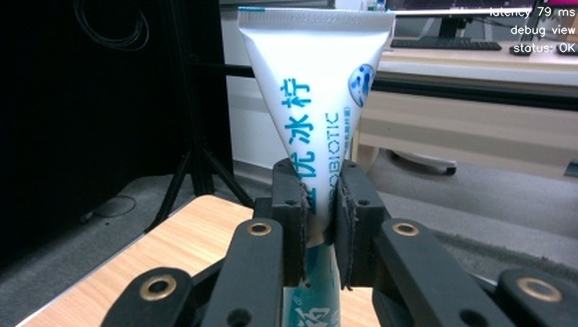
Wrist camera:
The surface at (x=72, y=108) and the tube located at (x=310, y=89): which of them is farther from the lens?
the surface at (x=72, y=108)
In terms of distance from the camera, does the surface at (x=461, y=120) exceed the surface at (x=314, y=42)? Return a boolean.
true
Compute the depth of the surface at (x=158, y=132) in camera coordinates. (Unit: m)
1.61 meters
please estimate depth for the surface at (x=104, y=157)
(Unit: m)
1.40 meters
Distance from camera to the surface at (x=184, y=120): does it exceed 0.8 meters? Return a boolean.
true
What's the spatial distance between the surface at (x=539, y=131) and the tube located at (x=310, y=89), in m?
1.37 meters
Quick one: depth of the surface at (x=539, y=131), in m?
1.09 meters
